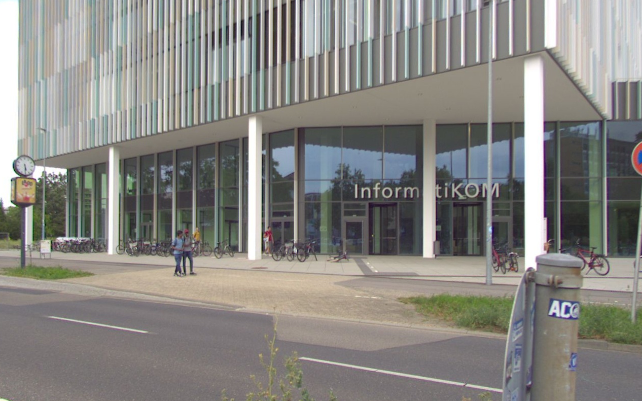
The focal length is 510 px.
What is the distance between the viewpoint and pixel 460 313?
1008 cm

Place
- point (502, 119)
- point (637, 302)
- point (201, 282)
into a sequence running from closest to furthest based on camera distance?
point (637, 302) → point (201, 282) → point (502, 119)

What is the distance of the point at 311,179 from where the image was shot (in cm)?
3175

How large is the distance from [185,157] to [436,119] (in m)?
21.1

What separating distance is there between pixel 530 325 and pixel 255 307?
5855 millimetres

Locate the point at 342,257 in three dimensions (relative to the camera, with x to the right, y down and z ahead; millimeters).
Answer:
(1029, 2808, 25502)

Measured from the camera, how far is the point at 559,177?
31298 mm

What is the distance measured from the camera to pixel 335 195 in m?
31.8

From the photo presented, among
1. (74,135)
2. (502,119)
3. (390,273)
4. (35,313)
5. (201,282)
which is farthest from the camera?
(74,135)

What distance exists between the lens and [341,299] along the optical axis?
12.9 meters

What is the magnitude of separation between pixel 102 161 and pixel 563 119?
35.2 meters

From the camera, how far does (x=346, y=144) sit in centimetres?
3753

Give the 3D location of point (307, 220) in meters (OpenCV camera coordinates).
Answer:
(-0.89, 1.24, 31.56)

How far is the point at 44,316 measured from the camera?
961 cm

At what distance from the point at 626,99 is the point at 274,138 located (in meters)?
21.0

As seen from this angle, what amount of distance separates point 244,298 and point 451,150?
100 feet

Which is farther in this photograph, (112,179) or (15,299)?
(112,179)

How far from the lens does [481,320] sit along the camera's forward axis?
29.9 ft

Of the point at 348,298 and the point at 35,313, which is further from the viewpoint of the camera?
the point at 348,298

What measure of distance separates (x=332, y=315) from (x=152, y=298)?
220 inches

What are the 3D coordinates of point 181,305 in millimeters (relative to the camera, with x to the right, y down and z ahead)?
(-3484, 2549, 12199)

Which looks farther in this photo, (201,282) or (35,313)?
(201,282)

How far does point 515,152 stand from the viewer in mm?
31504
